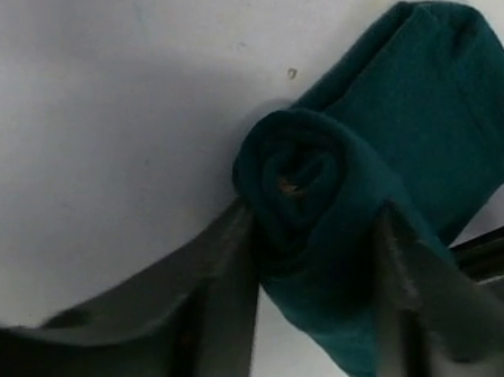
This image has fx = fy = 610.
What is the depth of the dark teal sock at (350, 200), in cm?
16.9
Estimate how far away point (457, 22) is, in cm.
17.6
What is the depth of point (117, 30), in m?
0.125
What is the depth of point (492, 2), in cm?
19.0
